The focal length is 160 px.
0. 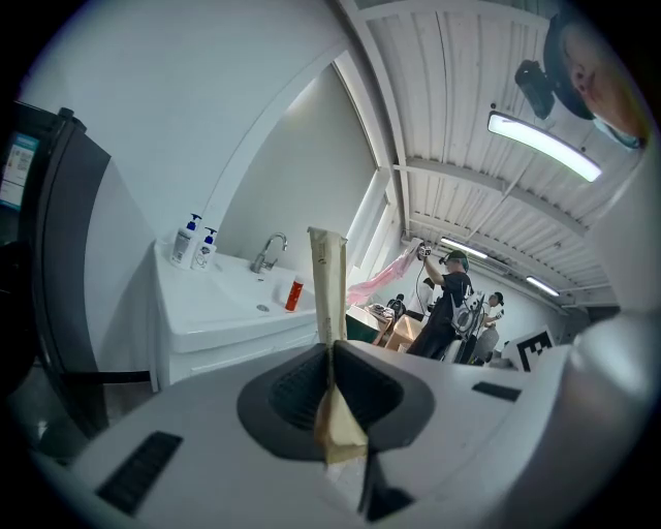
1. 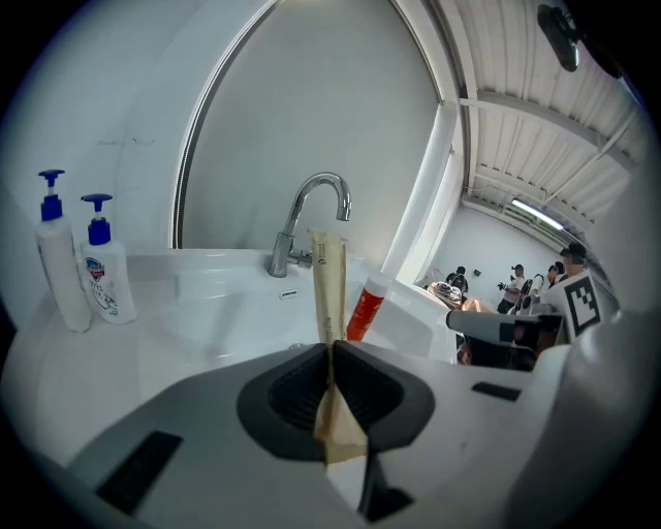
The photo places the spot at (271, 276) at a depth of 0.359 m.
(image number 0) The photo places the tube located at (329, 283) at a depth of 0.108 m.
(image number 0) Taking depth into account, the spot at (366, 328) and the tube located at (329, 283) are 1.306 m apart.
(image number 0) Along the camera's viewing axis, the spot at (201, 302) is 0.349 m out.
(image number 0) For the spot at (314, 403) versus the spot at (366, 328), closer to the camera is the spot at (314, 403).
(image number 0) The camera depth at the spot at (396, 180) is 2.279 m.
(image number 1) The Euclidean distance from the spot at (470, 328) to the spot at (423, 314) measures 0.400 m.
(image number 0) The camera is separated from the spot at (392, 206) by 2.788 m.
